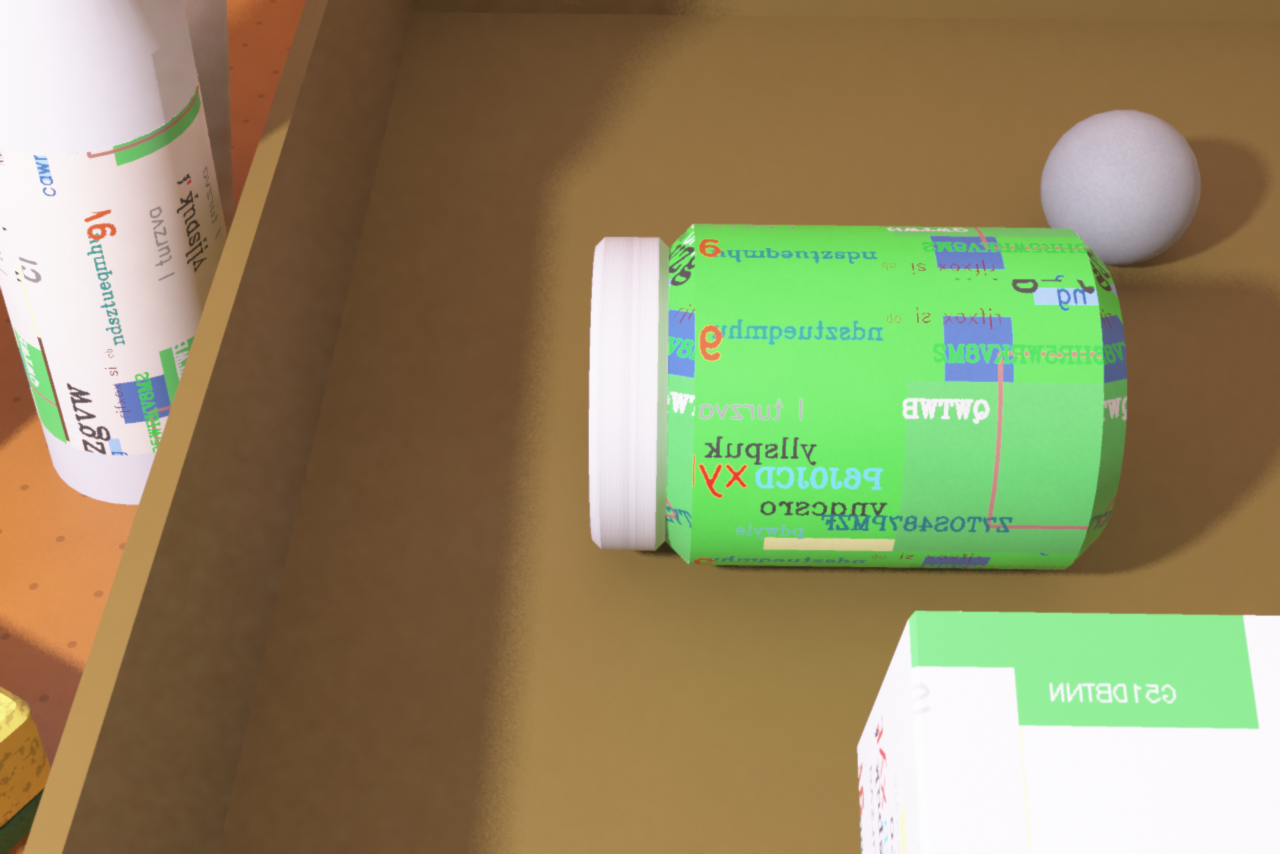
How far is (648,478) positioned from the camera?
13.31 inches

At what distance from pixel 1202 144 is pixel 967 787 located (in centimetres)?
35.2

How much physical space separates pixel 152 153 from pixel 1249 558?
0.245m

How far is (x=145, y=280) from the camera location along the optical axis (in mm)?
359

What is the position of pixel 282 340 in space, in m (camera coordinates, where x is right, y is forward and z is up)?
(-0.076, 0.372, 0.018)

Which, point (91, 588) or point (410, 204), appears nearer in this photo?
point (91, 588)

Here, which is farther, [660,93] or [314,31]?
[660,93]

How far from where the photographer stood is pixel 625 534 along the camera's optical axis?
350 mm

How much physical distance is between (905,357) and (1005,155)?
190 mm

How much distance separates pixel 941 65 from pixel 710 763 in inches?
11.00

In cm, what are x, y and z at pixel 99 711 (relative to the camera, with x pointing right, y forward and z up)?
(-7.9, 25.5, -4.1)

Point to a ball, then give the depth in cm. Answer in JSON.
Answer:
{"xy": [1122, 185], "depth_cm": 43.4}

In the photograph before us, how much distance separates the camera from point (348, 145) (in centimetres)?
44.9

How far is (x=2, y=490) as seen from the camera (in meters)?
0.399

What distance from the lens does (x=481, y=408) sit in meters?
0.417

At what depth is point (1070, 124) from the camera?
0.514m

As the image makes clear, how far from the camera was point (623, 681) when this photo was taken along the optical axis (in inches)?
13.92

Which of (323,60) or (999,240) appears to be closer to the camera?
(999,240)
